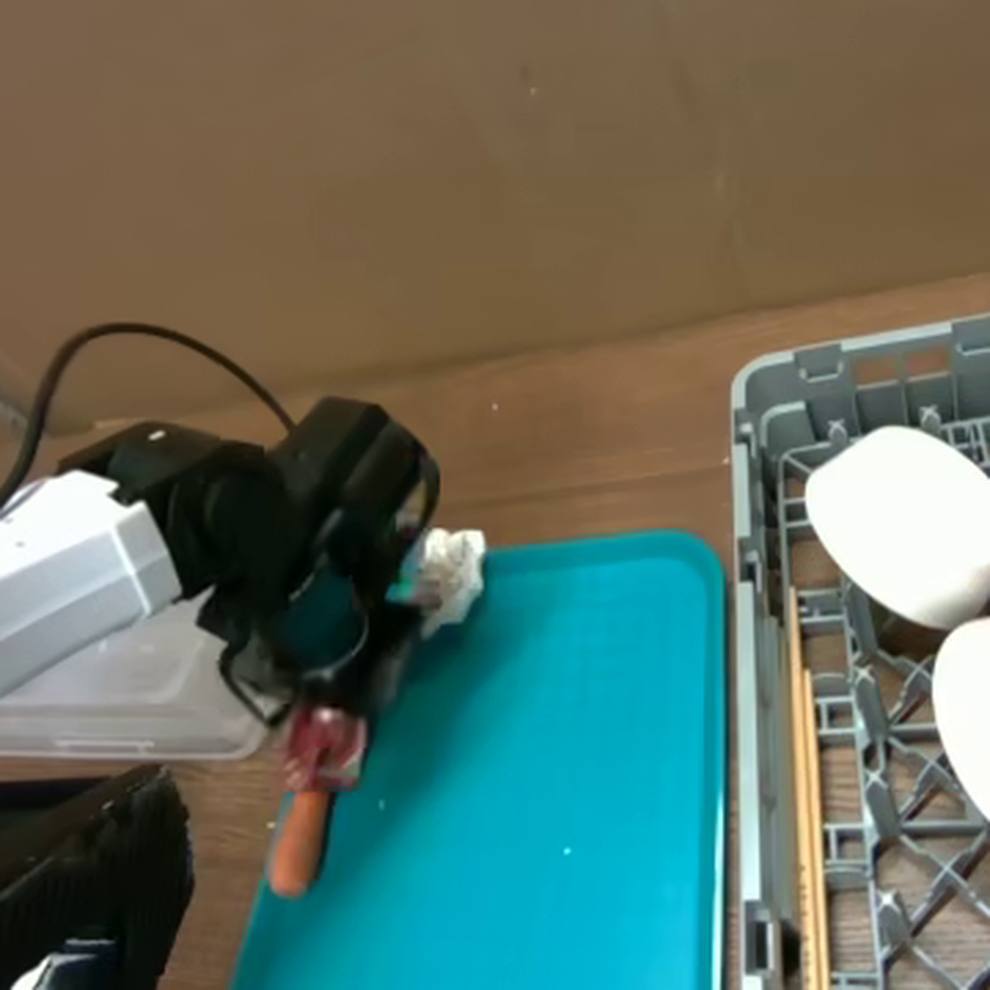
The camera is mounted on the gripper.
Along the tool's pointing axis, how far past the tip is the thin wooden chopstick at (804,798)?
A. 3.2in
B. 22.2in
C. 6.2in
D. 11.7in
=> D. 11.7in
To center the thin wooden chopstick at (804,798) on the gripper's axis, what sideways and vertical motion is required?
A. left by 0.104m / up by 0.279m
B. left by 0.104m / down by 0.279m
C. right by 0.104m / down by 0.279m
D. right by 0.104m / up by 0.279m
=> C. right by 0.104m / down by 0.279m
